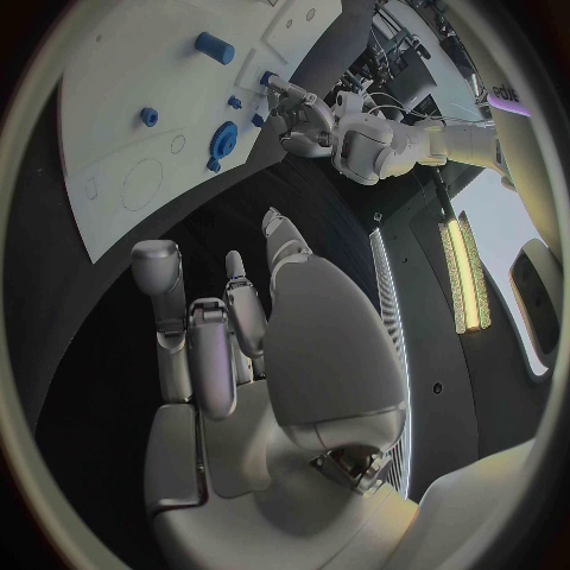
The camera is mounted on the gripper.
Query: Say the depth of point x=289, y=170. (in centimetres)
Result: 152.0 centimetres.
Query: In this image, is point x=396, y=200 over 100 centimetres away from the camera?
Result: Yes.
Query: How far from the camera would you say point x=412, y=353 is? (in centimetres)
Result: 101.7 centimetres.
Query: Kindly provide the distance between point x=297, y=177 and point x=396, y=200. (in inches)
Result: 66.9 inches.
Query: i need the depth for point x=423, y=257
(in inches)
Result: 52.5 inches.
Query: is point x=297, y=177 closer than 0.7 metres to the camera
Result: No.
